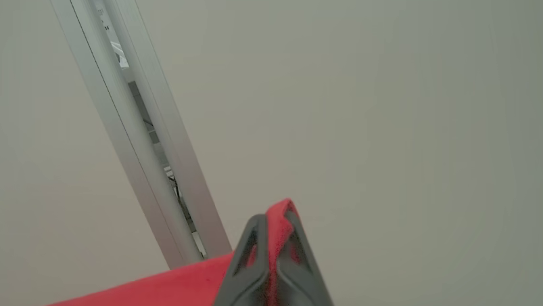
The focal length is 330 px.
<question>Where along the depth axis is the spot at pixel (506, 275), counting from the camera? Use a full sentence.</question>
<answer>In this image, the depth of the spot at pixel (506, 275) is roughly 0.345 m.</answer>
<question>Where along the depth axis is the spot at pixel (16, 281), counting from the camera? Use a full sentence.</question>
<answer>In this image, the depth of the spot at pixel (16, 281) is roughly 0.388 m.</answer>
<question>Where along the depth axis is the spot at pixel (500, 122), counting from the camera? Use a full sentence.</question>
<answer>In this image, the depth of the spot at pixel (500, 122) is roughly 0.342 m.</answer>
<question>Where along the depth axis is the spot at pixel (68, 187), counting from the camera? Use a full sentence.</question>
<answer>In this image, the depth of the spot at pixel (68, 187) is roughly 0.380 m.</answer>
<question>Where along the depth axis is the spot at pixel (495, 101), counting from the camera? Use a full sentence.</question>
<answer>In this image, the depth of the spot at pixel (495, 101) is roughly 0.342 m.</answer>
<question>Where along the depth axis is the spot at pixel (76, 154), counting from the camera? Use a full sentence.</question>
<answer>In this image, the depth of the spot at pixel (76, 154) is roughly 0.378 m.</answer>
